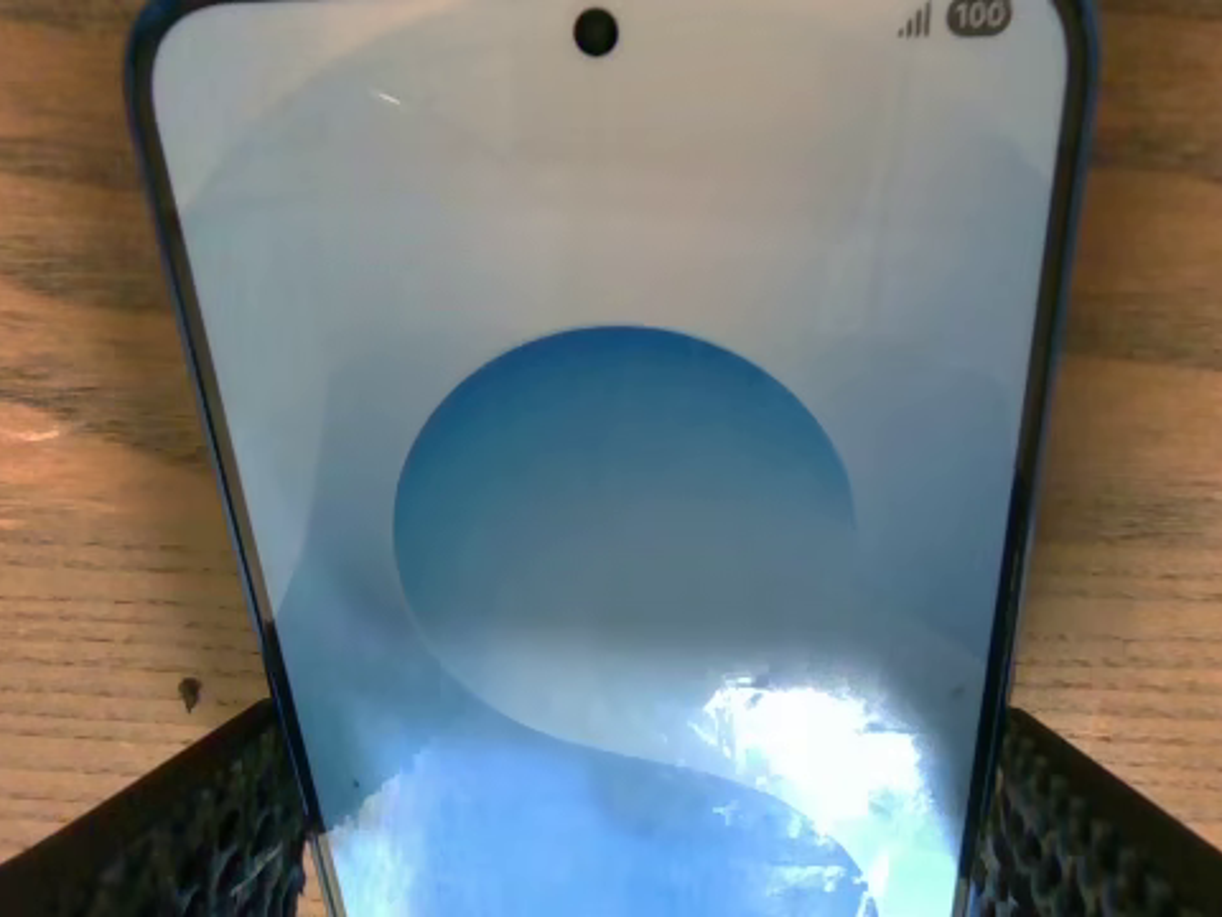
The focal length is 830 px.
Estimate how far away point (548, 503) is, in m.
0.076
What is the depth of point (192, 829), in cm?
7.0
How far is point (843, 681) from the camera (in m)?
0.082
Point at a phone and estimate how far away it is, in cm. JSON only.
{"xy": [619, 258], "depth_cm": 6.8}
